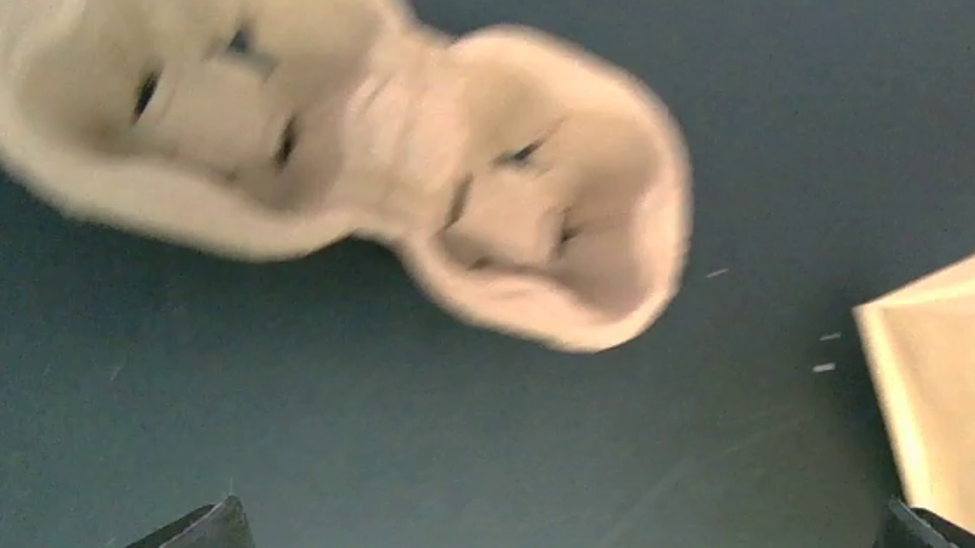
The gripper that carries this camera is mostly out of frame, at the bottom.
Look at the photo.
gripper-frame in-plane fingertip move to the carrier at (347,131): left by 0.067 m / up by 0.030 m
